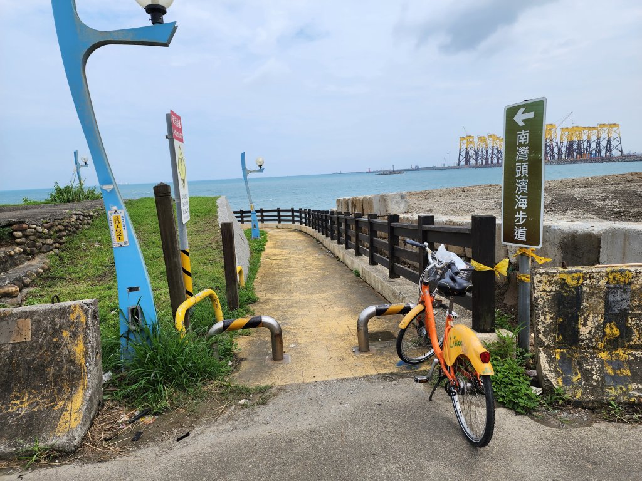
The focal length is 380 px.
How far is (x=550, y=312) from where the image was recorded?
10.2 ft

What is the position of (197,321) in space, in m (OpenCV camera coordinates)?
(-1.54, 1.01, 4.80)

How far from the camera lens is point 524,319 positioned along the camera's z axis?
11.5ft

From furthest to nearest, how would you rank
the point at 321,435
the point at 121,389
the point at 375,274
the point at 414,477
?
the point at 375,274 → the point at 121,389 → the point at 321,435 → the point at 414,477

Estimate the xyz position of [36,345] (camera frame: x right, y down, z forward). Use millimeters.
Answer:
(-2242, 828, 3031)

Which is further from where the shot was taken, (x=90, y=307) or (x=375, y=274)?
(x=375, y=274)

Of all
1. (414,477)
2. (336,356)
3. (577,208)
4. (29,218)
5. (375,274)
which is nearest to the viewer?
(414,477)

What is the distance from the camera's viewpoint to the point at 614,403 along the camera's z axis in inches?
114

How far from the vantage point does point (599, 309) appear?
3.07 meters

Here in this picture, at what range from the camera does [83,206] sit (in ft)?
41.7

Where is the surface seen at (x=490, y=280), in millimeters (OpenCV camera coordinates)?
(1680, 394, 3809)

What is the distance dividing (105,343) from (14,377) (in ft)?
2.93

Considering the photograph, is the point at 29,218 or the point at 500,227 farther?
the point at 29,218

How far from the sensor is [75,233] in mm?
10641

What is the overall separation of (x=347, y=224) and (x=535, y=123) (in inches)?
309

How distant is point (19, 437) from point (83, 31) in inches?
135

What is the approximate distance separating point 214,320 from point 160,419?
6.02 feet

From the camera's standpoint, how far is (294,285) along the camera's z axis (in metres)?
8.07

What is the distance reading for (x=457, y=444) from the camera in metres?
2.61

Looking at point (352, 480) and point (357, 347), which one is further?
point (357, 347)

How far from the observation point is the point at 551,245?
13.7ft

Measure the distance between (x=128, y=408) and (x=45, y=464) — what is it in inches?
28.1

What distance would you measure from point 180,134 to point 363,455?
351 centimetres
